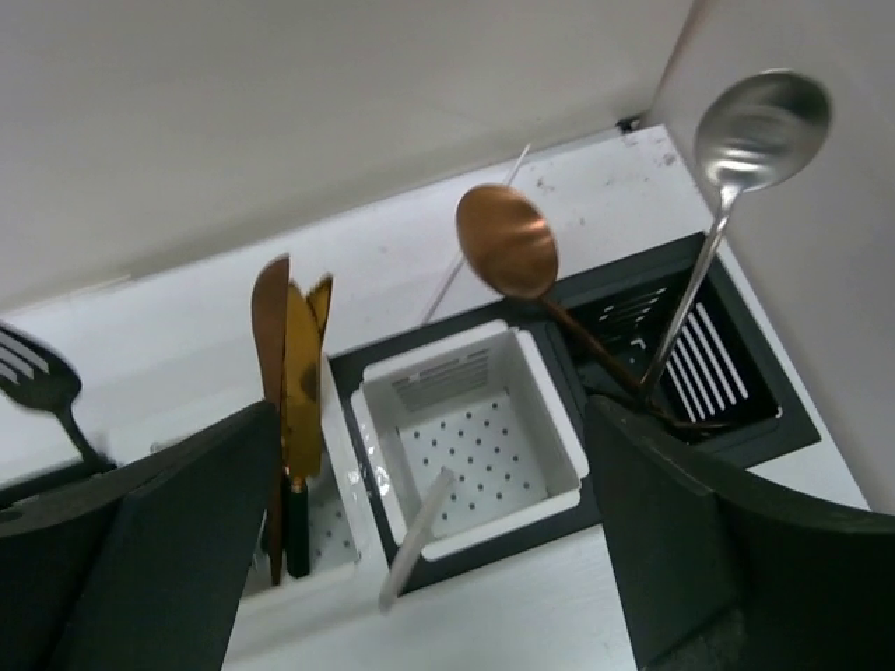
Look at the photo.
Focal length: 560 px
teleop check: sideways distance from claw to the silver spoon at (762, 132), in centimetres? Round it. Right by 13 centimetres
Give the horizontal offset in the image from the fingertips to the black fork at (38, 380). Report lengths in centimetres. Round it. Left by 15 centimetres
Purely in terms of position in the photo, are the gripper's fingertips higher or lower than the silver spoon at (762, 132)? Lower
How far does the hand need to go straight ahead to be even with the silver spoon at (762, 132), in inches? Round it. About 5 inches
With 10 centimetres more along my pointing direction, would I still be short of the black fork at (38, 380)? Nope
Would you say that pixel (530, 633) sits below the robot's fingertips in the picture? Yep
